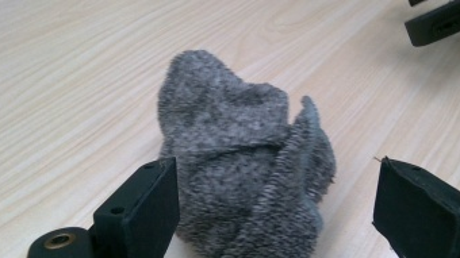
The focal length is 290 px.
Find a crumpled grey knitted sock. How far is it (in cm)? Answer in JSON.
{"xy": [249, 177], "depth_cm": 12.6}
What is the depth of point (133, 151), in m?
0.200
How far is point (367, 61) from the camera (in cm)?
26.8
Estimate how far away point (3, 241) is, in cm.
16.3
